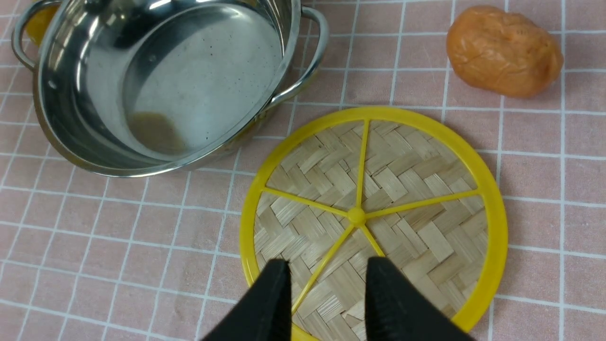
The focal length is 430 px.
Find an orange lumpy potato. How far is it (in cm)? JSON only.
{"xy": [505, 57], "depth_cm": 34.2}
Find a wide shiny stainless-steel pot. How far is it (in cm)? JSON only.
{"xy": [158, 70], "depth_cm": 50.2}
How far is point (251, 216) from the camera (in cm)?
39.4
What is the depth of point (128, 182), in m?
0.466
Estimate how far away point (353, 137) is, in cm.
39.0
